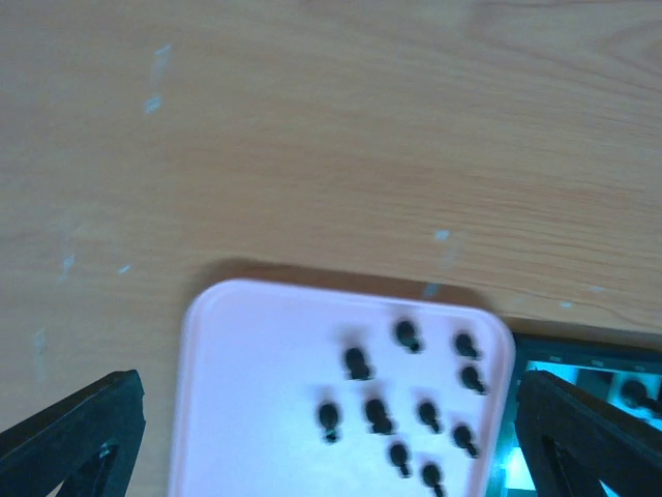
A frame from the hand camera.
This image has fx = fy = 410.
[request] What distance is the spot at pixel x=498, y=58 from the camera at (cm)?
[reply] 26.4 cm.
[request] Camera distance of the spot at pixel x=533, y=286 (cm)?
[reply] 28.5 cm.
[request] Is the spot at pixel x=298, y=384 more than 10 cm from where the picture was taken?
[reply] Yep.
